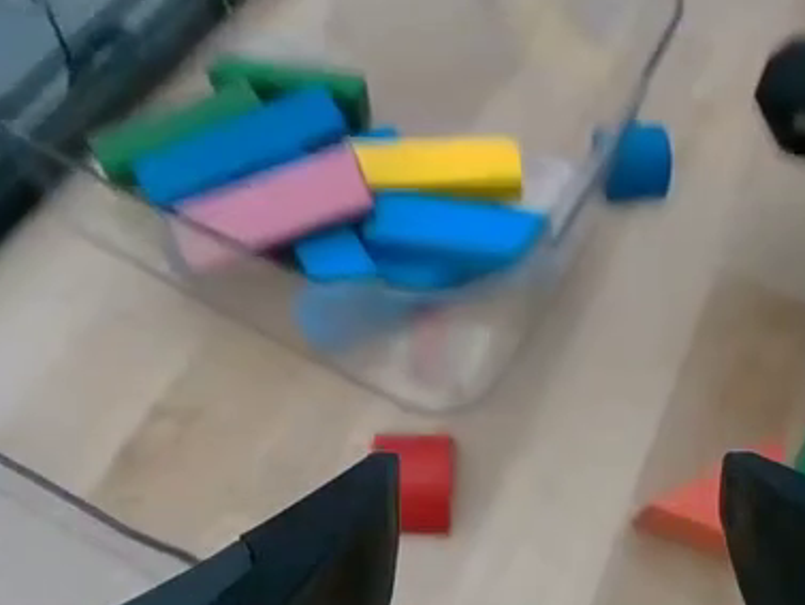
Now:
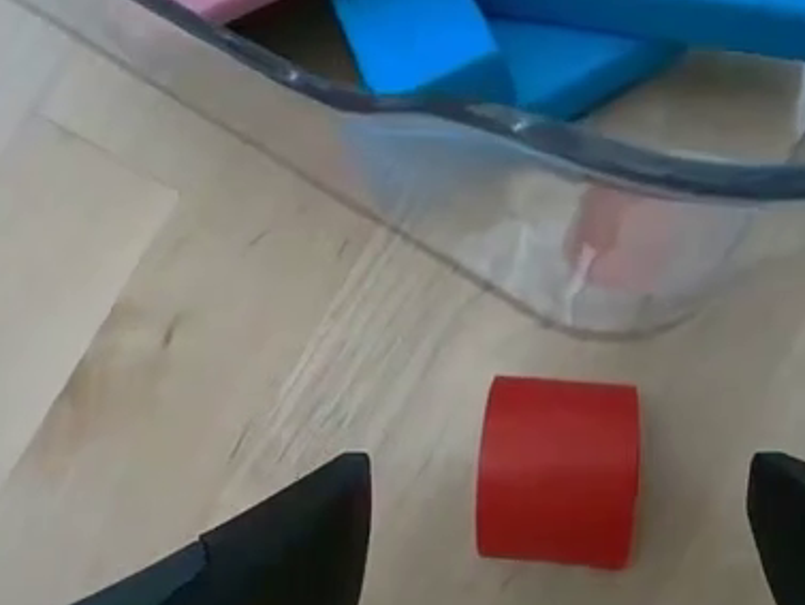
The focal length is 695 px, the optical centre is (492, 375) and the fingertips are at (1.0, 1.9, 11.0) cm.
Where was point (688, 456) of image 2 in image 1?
[484, 475]
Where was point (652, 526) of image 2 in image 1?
[462, 511]
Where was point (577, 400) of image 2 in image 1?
[420, 446]
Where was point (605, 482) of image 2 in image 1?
[437, 489]
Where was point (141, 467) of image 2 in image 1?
[169, 498]
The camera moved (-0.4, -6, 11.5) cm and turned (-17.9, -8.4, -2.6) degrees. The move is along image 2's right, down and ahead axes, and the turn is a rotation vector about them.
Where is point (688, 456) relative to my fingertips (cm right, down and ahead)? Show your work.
In image 1: (484, 475)
Lens distortion: small
Without the rotation = (484, 475) rotated by (17.9, 8.4, 2.6) degrees = (588, 258)
Disparity in y = 258 - 456 = -198 px
Pixels from centre = 258 - 375 = -117 px
Depth = (focal length * move down - pixels from centre * move ahead) / disparity = (695 * (-6) - (-117) * 11.5) / (-198) = (-4170 - (-1345.5)) / (-198) = -2824.5 / (-198) = 14.3 cm
Right of the camera = (x - centre x) * depth / focal length = (688 - 492) * 14.3 / 695 = 4.0 cm
Down from the camera = (y - centre y) * depth / focal length = (456 - 375) * 14.3 / 695 = 1.7 cm
Offset = (right, down, depth) - fingertips = (4.0, 1.7, 14.3) - (1.0, 1.9, 11.0) = (3.0, -0.2, 3.3) cm
If I closed now, would that point be between the fingertips? no
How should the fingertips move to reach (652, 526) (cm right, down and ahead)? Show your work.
In image 1: (462, 511)
Lens distortion: small
Without the rotation = (462, 511) rotated by (17.9, 8.4, 2.6) degrees = (564, 292)
Disparity in y = 292 - 526 = -234 px
Pixels from centre = 292 - 375 = -83 px
Depth = (focal length * move down - pixels from centre * move ahead) / disparity = (695 * (-6) - (-83) * 11.5) / (-234) = (-4170 - (-954.5)) / (-234) = -3215.5 / (-234) = 13.7 cm
Right of the camera = (x - centre x) * depth / focal length = (652 - 492) * 13.7 / 695 = 3.2 cm
Down from the camera = (y - centre y) * depth / focal length = (526 - 375) * 13.7 / 695 = 3.0 cm
Offset = (right, down, depth) - fingertips = (3.2, 3.0, 13.7) - (1.0, 1.9, 11.0) = (2.2, 1.1, 2.7) cm
If I closed now, would that point be between the fingertips? no
